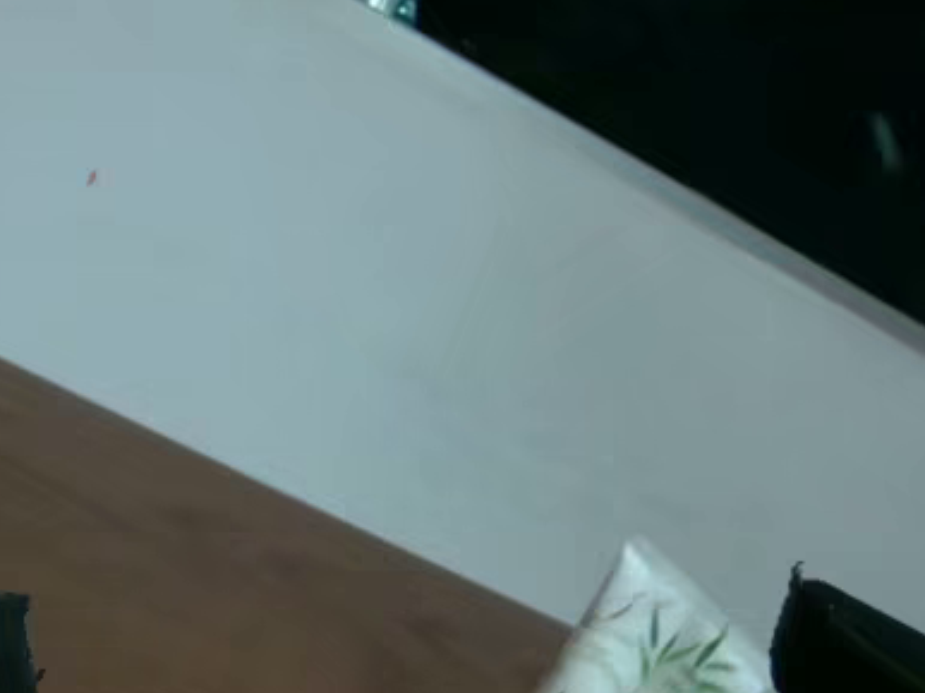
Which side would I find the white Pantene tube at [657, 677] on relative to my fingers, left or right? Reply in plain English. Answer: The white Pantene tube at [657, 677] is positioned to the gripper's right.
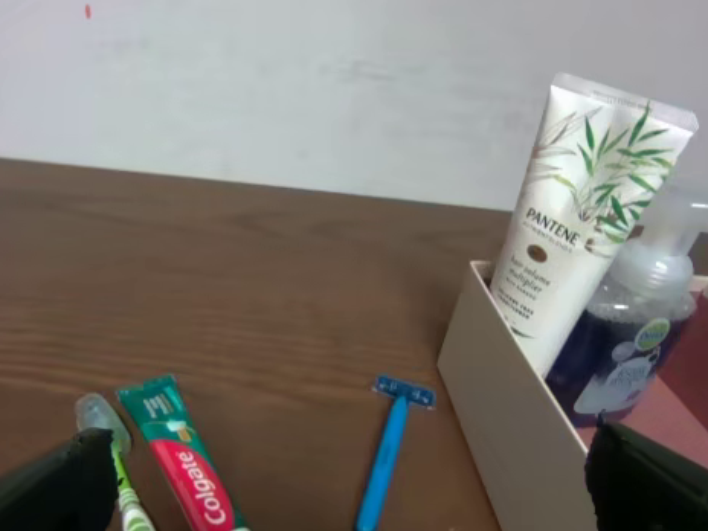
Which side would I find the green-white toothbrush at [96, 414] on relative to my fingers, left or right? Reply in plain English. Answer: The green-white toothbrush at [96, 414] is positioned to the gripper's left.
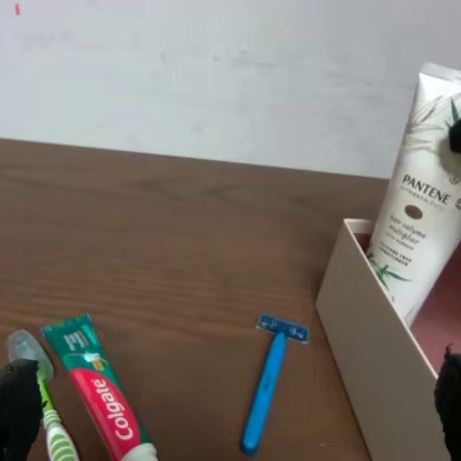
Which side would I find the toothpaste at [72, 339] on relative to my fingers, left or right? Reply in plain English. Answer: The toothpaste at [72, 339] is positioned to the gripper's left.
